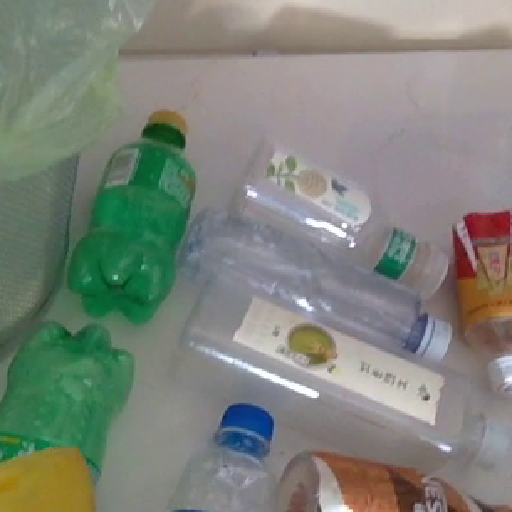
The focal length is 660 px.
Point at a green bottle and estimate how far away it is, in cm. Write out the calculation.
Location: (69, 380)
Opposite edges: (7, 387), (109, 425)
Size in pixels = sqrt((109 - 7)^2 + (425 - 387)^2) = 109 px
True size: about 5.3 cm
Depth = focal length * true size / size in pixels = 660 * 5.3 / 109 = 32.1 cm
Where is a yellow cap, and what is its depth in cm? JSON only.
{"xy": [163, 118], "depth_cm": 47.0}
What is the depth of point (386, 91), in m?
0.650
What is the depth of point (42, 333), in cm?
34.6
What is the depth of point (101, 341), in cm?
34.8
